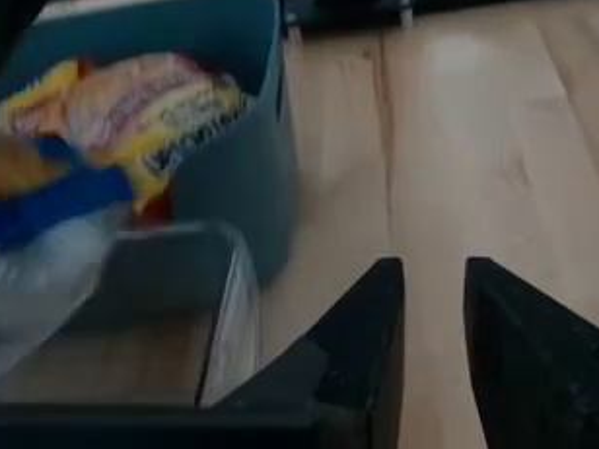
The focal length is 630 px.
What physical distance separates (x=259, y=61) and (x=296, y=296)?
161mm

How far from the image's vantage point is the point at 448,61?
508 millimetres

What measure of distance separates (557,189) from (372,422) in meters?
0.35

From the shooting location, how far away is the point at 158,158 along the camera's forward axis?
0.32 m

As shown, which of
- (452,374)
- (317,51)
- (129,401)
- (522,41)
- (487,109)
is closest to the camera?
(452,374)

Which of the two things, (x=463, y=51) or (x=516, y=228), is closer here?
(x=516, y=228)

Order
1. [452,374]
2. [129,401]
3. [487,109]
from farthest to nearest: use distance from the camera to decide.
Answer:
[487,109], [129,401], [452,374]

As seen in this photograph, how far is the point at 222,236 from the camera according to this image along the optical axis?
26.8 centimetres

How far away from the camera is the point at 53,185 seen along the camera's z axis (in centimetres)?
20.6

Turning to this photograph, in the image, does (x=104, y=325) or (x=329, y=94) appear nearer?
(x=104, y=325)

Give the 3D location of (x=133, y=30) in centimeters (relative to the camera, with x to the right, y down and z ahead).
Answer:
(-10.9, -13.0, 43.0)

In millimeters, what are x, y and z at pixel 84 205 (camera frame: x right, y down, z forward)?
(-66, -7, 208)

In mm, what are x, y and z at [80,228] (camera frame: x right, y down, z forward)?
(-66, 1, 205)

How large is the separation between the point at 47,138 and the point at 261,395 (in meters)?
0.17

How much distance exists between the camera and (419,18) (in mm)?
573

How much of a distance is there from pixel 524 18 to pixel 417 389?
379 mm

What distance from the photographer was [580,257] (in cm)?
33.0

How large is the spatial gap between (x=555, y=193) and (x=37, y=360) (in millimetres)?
314

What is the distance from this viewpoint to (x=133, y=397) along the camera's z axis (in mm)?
340

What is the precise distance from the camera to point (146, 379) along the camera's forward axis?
13.60 inches

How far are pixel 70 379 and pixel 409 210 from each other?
0.692ft

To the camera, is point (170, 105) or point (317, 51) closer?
point (170, 105)

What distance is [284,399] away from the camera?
0.06m
